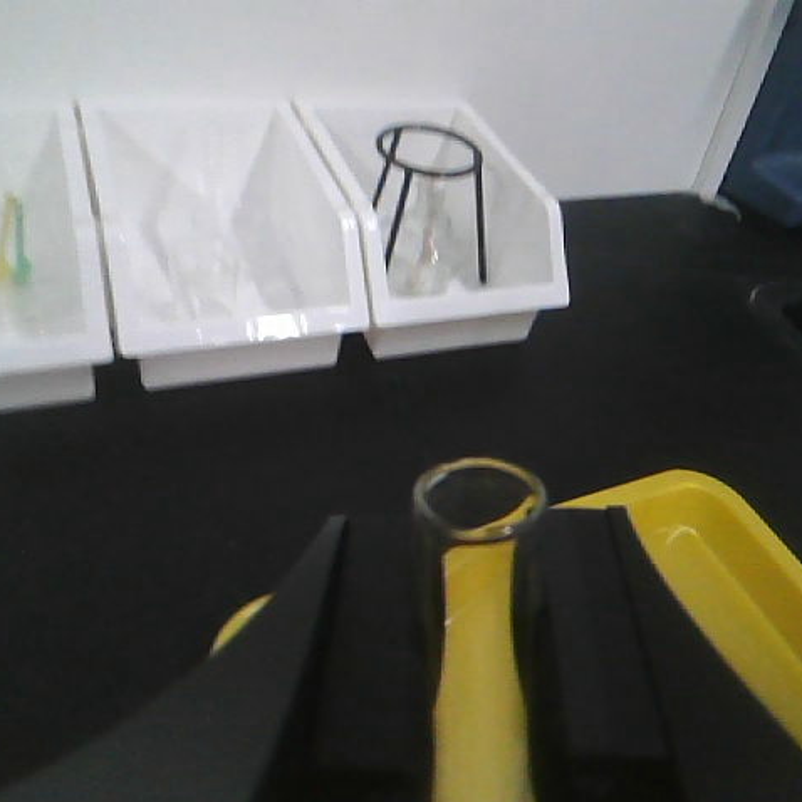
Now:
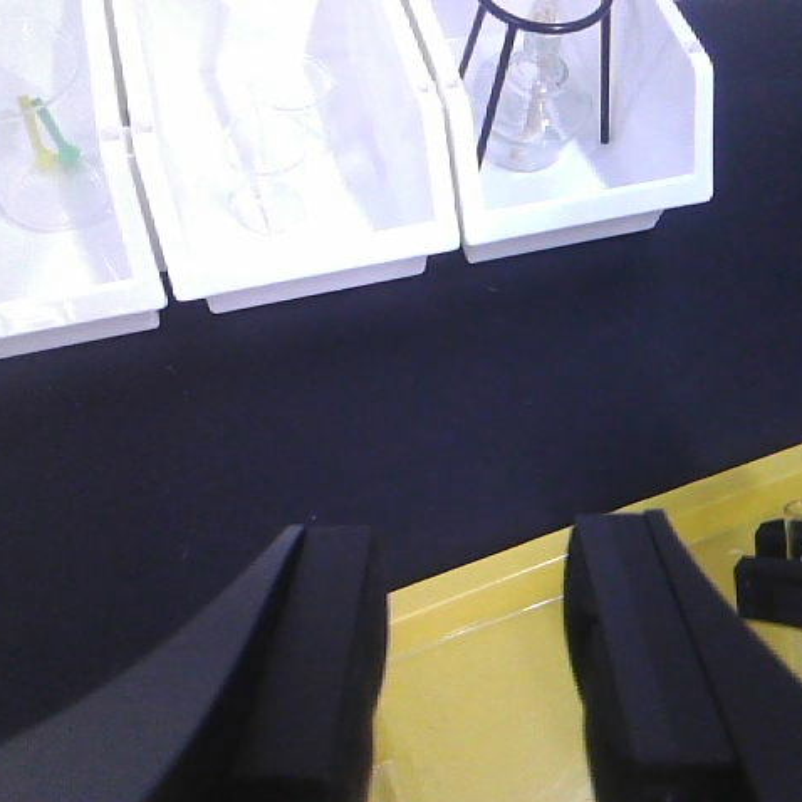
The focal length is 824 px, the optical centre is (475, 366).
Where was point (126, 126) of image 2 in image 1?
[96, 215]
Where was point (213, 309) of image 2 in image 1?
[147, 384]
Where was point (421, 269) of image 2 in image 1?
[334, 359]
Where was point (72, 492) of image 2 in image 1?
[4, 528]
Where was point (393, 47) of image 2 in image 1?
[315, 182]
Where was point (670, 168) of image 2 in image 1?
[535, 283]
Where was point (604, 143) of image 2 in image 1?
[482, 282]
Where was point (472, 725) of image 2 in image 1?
hidden
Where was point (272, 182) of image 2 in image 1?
[203, 298]
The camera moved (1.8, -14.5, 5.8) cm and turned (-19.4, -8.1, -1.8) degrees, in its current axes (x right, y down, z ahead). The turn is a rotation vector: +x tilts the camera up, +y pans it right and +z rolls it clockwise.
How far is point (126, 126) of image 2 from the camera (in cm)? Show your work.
Same point in image 1: (96, 215)
Lens distortion: small
Corrected for the turn = (96, 215) rotated by (19.4, 8.1, 1.8) degrees = (201, -99)
Parallax in y = -99 - 126 = -225 px
Pixels from centre = -99 - 366 = -465 px
Depth = (focal length * move down - pixels from centre * move ahead) / parallax = (824 * (-14.5) - (-465) * 5.8) / (-225) = (-11948 - (-2697)) / (-225) = -9251 / (-225) = 41.1 cm
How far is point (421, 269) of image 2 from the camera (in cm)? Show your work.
Same point in image 1: (334, 359)
Lens distortion: small
Corrected for the turn = (334, 359) rotated by (19.4, 8.1, 1.8) degrees = (453, 67)
Parallax in y = 67 - 269 = -202 px
Pixels from centre = 67 - 366 = -299 px
Depth = (focal length * move down - pixels from centre * move ahead) / parallax = (824 * (-14.5) - (-299) * 5.8) / (-202) = (-11948 - (-1734.2)) / (-202) = -10213.8 / (-202) = 50.6 cm
